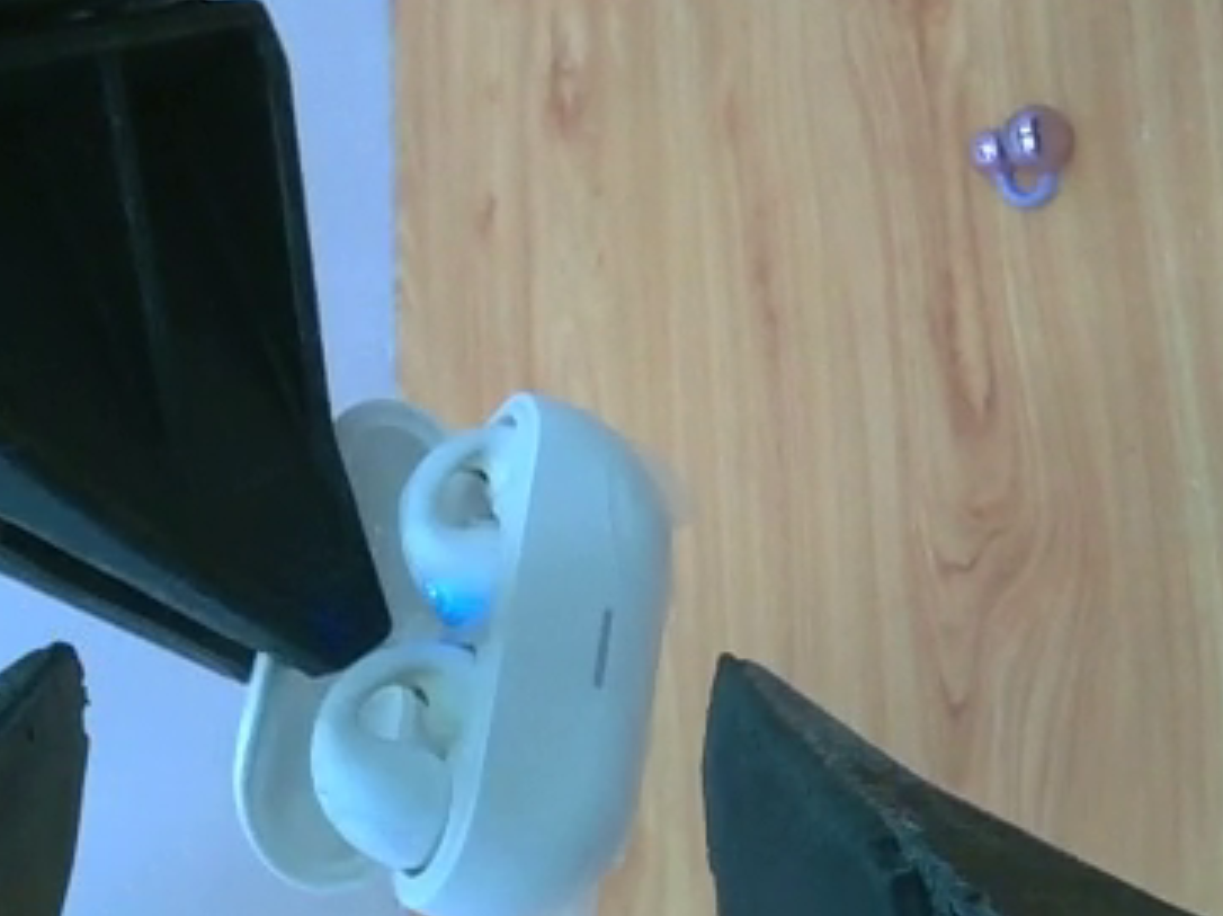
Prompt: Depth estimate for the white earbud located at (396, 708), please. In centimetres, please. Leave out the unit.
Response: 18

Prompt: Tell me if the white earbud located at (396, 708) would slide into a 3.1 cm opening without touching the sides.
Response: yes

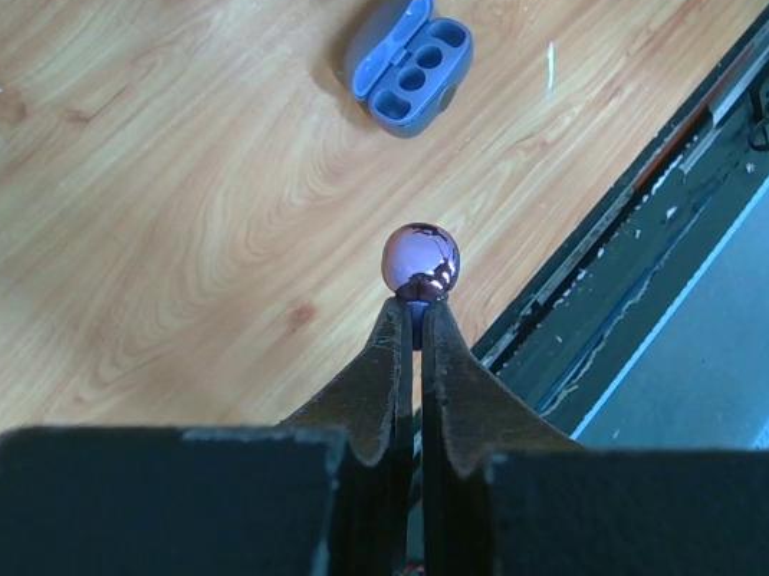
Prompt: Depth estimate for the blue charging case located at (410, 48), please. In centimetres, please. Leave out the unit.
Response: 30

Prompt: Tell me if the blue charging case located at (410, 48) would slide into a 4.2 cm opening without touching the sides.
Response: no

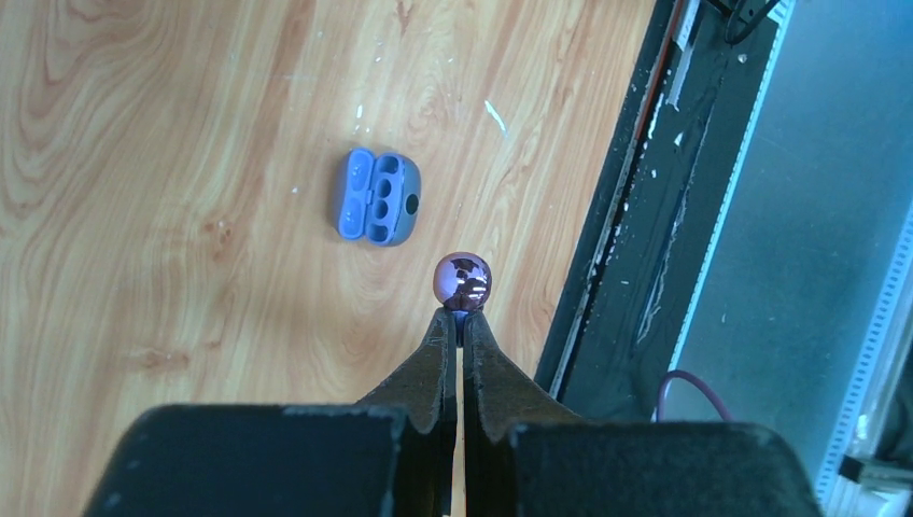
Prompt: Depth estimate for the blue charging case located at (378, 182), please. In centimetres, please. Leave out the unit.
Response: 32

